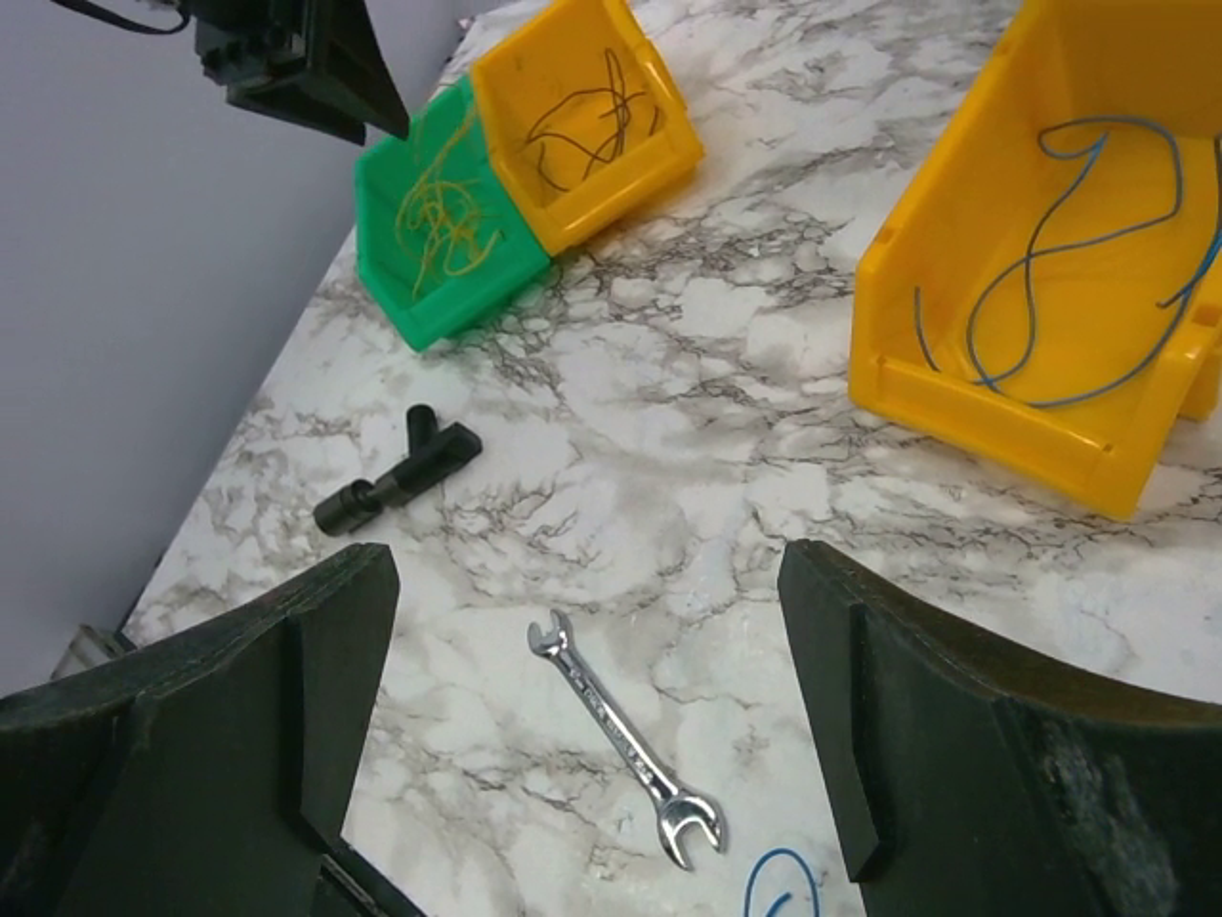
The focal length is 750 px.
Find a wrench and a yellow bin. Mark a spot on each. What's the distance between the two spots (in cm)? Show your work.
Wrench: at (680, 807), depth ≈ 32.4 cm
Yellow bin: at (1131, 65), depth ≈ 30.1 cm
Offset in the image plane ≈ 36.0 cm
Depth offset = 32.4 − 30.1 = 2.3 cm
Straight-line distance = √(offset in the image plane² + depth offset²) = √(36.0² + 2.3²) = 36.1 cm
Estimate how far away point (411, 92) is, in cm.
82.2
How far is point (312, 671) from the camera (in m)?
0.11
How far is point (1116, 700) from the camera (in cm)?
7.0
